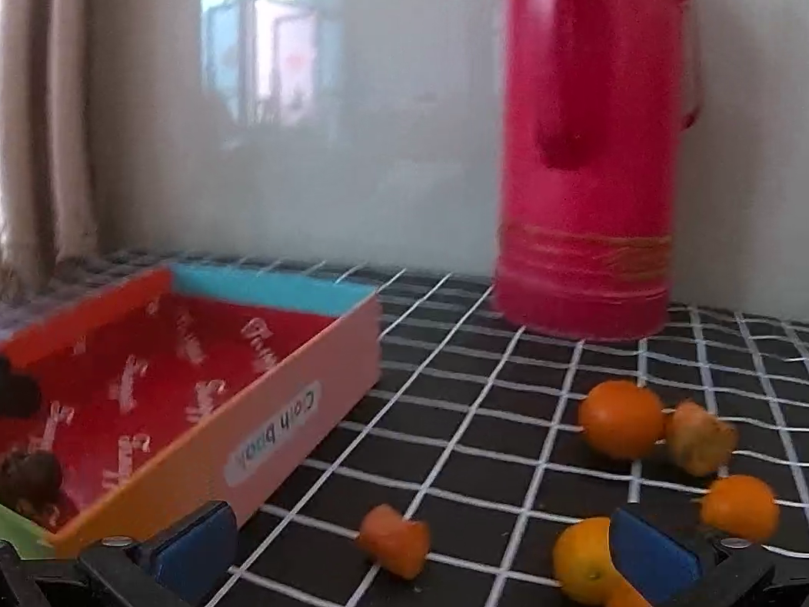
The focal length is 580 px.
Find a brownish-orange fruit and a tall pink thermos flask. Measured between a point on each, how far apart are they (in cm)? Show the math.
Brownish-orange fruit: at (618, 415), depth ≈ 25.8 cm
Tall pink thermos flask: at (597, 1), depth ≈ 31.0 cm
Gap across the image ≈ 26.4 cm
Depth gap = 31.0 - 25.8 = 5.2 cm
Distance = sqrt(gap across the image^2 + depth gap^2) = sqrt(26.4^2 + 5.2^2) = 26.9 cm
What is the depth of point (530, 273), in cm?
41.8
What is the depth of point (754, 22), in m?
0.386
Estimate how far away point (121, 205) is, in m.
0.698
